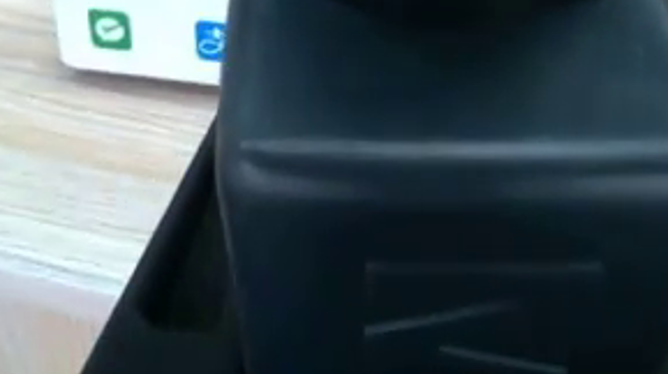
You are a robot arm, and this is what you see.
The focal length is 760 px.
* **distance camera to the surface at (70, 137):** 30.8 cm
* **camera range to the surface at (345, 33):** 6.0 cm
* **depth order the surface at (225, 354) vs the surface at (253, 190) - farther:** the surface at (225, 354)
